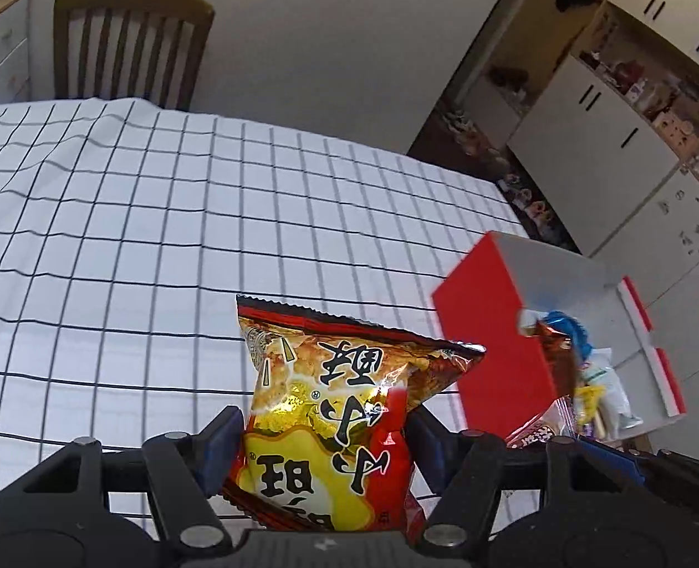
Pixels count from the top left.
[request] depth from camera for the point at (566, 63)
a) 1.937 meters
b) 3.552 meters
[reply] a
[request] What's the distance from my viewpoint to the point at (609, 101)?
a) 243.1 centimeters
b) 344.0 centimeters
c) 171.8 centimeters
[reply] c
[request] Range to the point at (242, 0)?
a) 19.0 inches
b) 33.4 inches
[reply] b
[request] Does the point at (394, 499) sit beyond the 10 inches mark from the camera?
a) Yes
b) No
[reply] b
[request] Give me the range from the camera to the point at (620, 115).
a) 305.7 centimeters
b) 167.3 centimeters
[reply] b
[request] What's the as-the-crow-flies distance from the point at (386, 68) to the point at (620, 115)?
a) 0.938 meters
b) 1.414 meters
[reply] b
